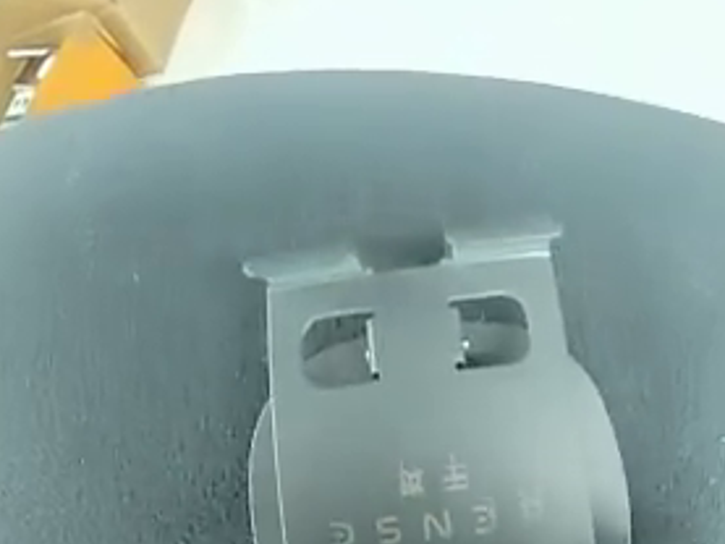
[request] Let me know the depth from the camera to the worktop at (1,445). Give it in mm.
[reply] 142
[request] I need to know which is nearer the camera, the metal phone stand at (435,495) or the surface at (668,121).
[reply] metal phone stand at (435,495)
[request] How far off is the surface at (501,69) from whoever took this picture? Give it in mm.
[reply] 1087
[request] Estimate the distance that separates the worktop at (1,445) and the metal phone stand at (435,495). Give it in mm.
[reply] 139
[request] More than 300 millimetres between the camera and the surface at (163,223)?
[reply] no
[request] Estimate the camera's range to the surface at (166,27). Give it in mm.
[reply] 1243
